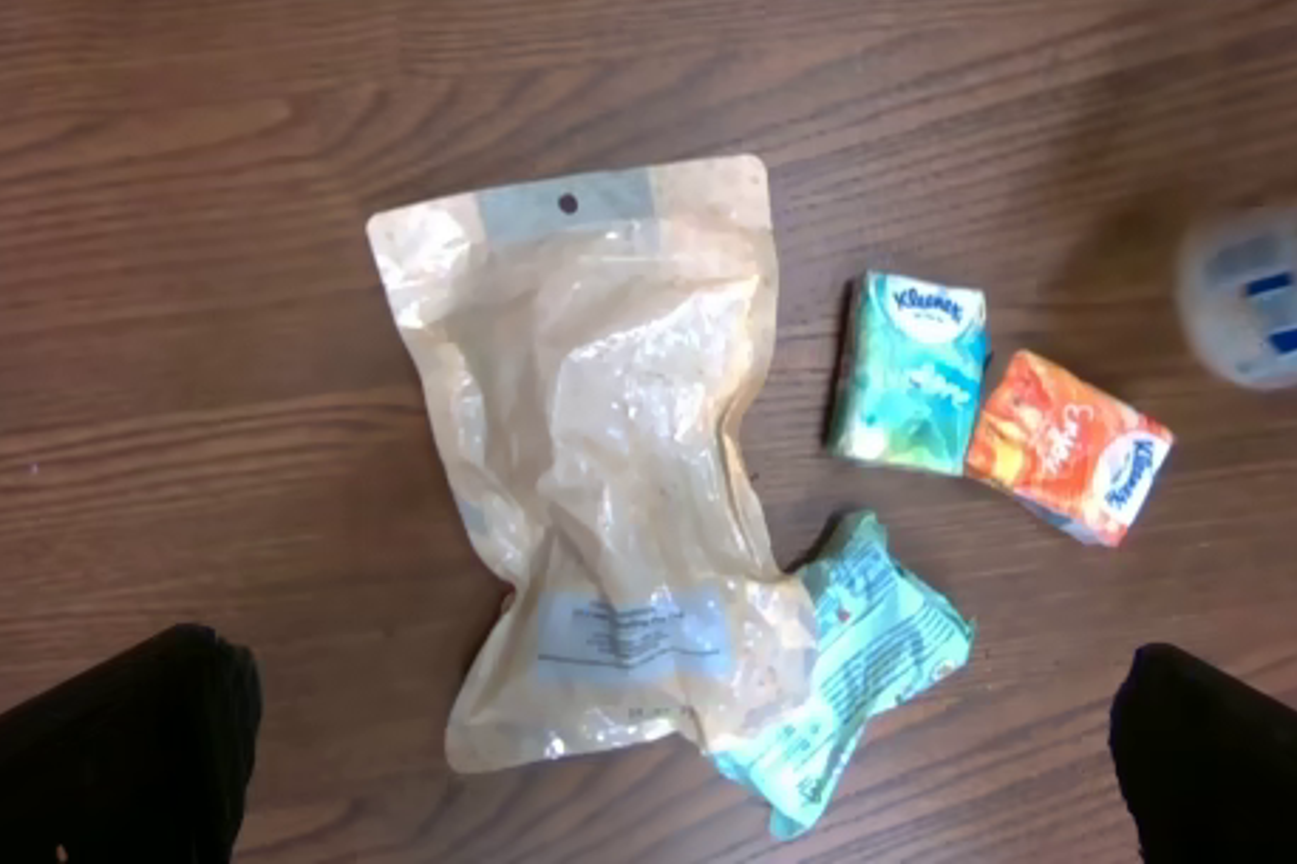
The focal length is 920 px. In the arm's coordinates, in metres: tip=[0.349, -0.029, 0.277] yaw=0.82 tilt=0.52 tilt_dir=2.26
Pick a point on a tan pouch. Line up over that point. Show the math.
Tan pouch: at (604, 482)
Where the gripper would land: (620, 491)
Gap right in the image ≈ -0.006 m
Gap up in the image ≈ 0.004 m
Image right, in the arm's axes = (cos(yaw), sin(yaw)) = (cos(0.82), sin(0.82)) = (0.682, 0.731)
Image up, in the arm's axes = (-sin(yaw), cos(yaw)) = (-0.731, 0.682)
Move = gap right * image right + gap up * image up = -0.006 * (0.682, 0.731) + 0.004 * (-0.731, 0.682) = (-0.007, -0.002) m
Goal = tip + move = (0.349, -0.029) + (-0.007, -0.002) = (0.342, -0.031) m
Distance to move = sqrt((-0.007)^2 + (-0.002)^2) = 0.007 m
Already lined up (within 0.02 m)? 0.007 < 0.02, so yes
